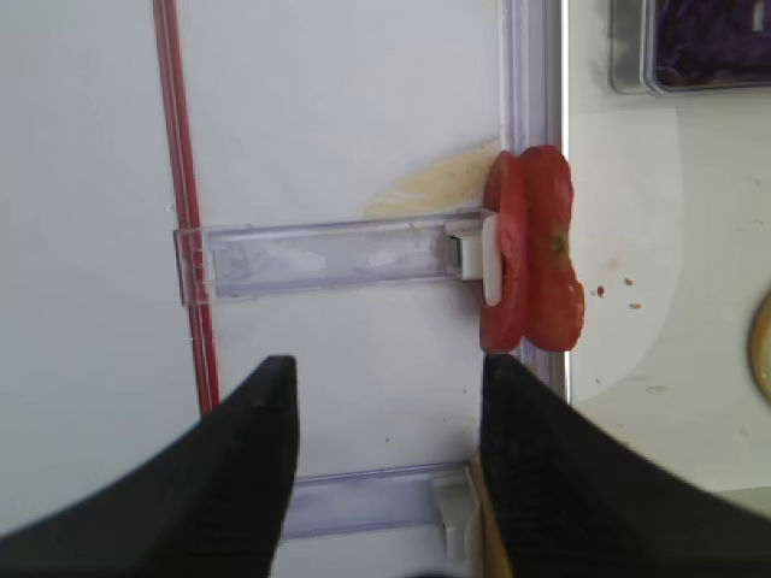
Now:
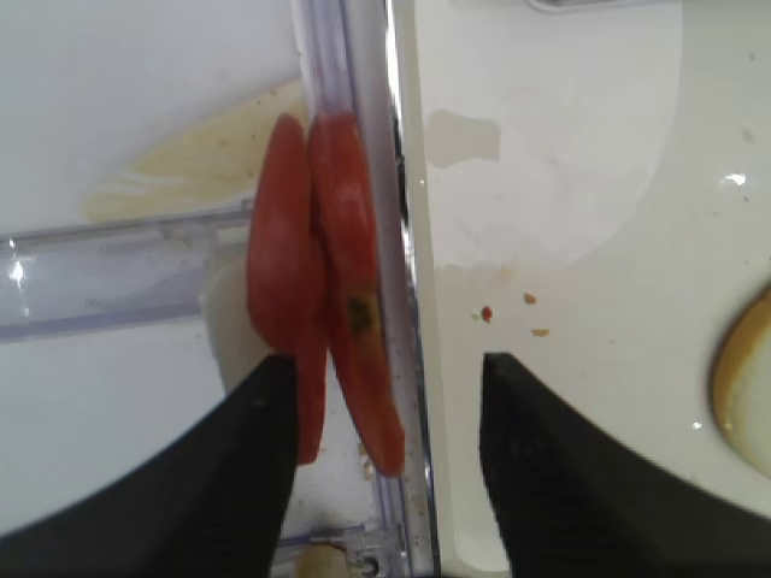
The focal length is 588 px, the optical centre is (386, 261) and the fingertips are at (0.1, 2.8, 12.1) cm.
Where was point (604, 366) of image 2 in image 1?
[678, 333]
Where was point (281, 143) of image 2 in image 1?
[510, 161]
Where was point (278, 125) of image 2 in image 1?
[504, 154]
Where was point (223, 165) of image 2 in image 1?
[448, 188]
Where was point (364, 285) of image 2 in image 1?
[563, 228]
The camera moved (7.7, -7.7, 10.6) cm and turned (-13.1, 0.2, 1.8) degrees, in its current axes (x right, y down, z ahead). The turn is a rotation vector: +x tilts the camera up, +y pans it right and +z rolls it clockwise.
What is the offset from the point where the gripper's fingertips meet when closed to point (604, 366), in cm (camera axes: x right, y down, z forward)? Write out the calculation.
In image 1: (678, 333)
Lens distortion: small
With the camera's turn undone = (678, 333) rotated by (13.1, -0.2, -1.8) degrees = (675, 189)
Disparity in y = 189 - 366 = -177 px
Pixels from centre = 189 - 261 = -72 px
Depth = (focal length · move down - pixels from centre · move ahead) / disparity = (588 · (-7.7) - (-72) · 10.6) / (-177) = (-4527.6 - (-763.2)) / (-177) = -3764.4 / (-177) = 21.3 cm
Right of the camera = (x - centre x) · depth / focal length = (604 - 386) · 21.3 / 588 = 7.9 cm
Down from the camera = (y - centre y) · depth / focal length = (366 - 261) · 21.3 / 588 = 3.8 cm
From the fingertips = (right, down, depth) - fingertips = (7.9, 3.8, 21.3) - (0.1, 2.8, 12.1) = (7.8, 1.0, 9.2) cm
Between the fingers? no
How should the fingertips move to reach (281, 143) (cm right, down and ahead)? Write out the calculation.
In image 1: (510, 161)
Lens distortion: small
With the camera's turn undone = (510, 161) rotated by (13.1, -0.2, -1.8) degrees = (511, 10)
Disparity in x = 511 - 281 = 230 px
Pixels from centre = 511 - 386 = 125 px
Depth = (focal length · move right - pixels from centre · move ahead) / disparity = (588 · 7.7 - 125 · 10.6) / 230 = (4527.6 - 1325) / 230 = 3202.6 / 230 = 13.9 cm
Right of the camera = (x - centre x) · depth / focal length = (281 - 386) · 13.9 / 588 = -2.5 cm
Down from the camera = (y - centre y) · depth / focal length = (143 - 261) · 13.9 / 588 = -2.8 cm
From the fingertips = (right, down, depth) - fingertips = (-2.5, -2.8, 13.9) - (0.1, 2.8, 12.1) = (-2.6, -5.6, 1.8) cm
Between the fingers? no
